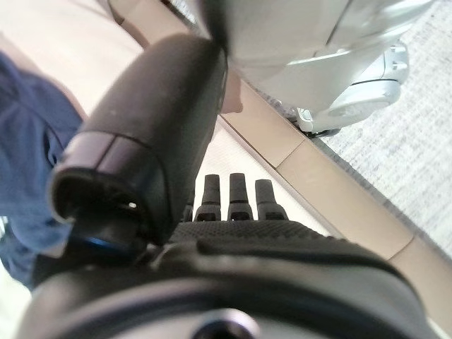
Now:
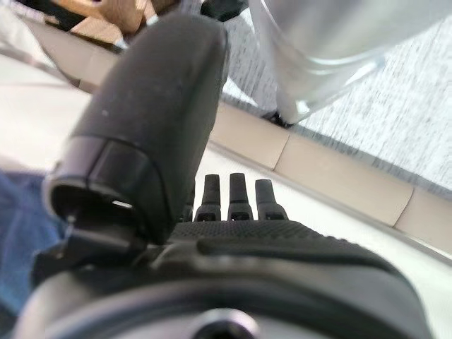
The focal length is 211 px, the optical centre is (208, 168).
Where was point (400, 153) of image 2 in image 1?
[413, 204]
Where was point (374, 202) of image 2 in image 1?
[367, 237]
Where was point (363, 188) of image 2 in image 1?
[361, 218]
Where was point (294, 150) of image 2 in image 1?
[304, 155]
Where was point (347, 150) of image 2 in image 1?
[360, 181]
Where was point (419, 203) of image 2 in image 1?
[414, 255]
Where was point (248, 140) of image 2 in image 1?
[261, 131]
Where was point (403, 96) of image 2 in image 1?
[438, 147]
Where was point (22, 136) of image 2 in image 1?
[46, 48]
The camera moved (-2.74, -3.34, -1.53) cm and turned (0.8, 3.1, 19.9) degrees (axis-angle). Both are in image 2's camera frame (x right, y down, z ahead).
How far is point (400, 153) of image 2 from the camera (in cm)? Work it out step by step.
Same point in image 1: (413, 204)
Lens distortion: small
With the camera's turn undone = (413, 204) rotated by (-0.8, -3.1, -19.9) degrees = (393, 139)
Parallax in y = 139 - 153 = -14 px
Pixels from centre = 139 - 168 = -29 px
Depth = (focal length * move down - pixels from centre * move ahead) / parallax = (211 * (-3.34) - (-29) * (-1.53)) / (-14) = (-704.74 - 44.37) / (-14) = -749.11 / (-14) = 53.5 cm
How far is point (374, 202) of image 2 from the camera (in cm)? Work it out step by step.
Same point in image 1: (367, 237)
Lens distortion: small
With the camera's turn undone = (367, 237) rotated by (-0.8, -3.1, -19.9) degrees = (364, 183)
Parallax in y = 183 - 202 = -19 px
Pixels from centre = 183 - 168 = 15 px
Depth = (focal length * move down - pixels from centre * move ahead) / parallax = (211 * (-3.34) - 15 * (-1.53)) / (-19) = (-704.74 - (-22.95)) / (-19) = -681.79 / (-19) = 35.9 cm
